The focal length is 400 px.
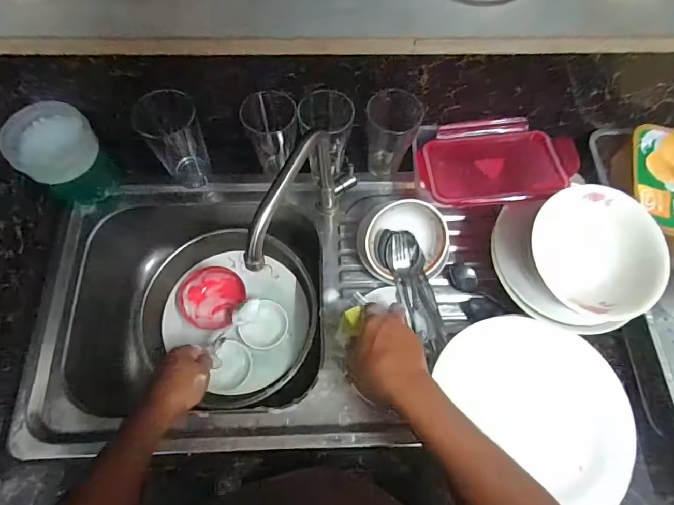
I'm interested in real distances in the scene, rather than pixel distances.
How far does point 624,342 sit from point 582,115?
37.1 cm

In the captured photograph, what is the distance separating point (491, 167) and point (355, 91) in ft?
0.802

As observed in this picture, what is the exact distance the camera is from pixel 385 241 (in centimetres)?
62.0

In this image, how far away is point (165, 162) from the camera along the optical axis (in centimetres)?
65.3

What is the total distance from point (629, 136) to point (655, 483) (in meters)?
0.524

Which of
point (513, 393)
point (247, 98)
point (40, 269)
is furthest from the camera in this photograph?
point (40, 269)

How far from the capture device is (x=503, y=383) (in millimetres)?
540

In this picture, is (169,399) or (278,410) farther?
(278,410)

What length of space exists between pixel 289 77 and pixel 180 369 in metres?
0.421

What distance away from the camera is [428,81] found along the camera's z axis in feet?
1.906

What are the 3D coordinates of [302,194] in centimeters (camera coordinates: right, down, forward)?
(-6.9, -11.4, 79.2)

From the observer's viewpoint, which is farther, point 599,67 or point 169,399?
point 599,67

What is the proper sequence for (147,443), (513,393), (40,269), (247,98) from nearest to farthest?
1. (147,443)
2. (513,393)
3. (247,98)
4. (40,269)

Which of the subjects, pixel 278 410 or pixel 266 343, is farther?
pixel 266 343

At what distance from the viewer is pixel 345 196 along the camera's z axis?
725 mm

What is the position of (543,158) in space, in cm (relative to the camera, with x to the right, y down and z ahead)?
(32.3, -14.7, 63.1)

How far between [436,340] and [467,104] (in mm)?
364

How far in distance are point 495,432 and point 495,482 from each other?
0.144m

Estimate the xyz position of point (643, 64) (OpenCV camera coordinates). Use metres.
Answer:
(0.433, -0.266, 0.571)

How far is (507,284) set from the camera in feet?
1.851

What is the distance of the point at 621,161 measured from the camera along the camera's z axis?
687 millimetres

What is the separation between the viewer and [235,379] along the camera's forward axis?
2.191 feet

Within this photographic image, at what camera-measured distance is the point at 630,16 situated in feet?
1.162
